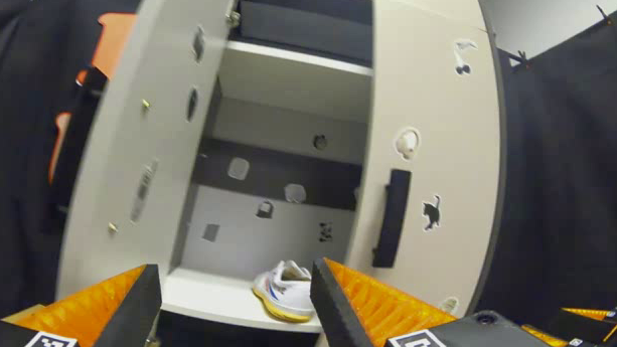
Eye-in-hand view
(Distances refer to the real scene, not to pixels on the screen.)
distance from the spot at (10, 82) to the spot at (214, 217) is roughly seventy-seven centimetres
As for the spot at (415, 185) and the spot at (10, 82), the farther away is the spot at (10, 82).
The distance between the lens and the spot at (108, 184) is fifteen centimetres.
Of the spot at (214, 217) and the spot at (474, 235), the more distant from the viewpoint is the spot at (214, 217).
The estimated depth of the spot at (458, 216) from the camera is forty-five centimetres.
From where the picture was taken, the spot at (336, 244) is about seventy-two centimetres away.
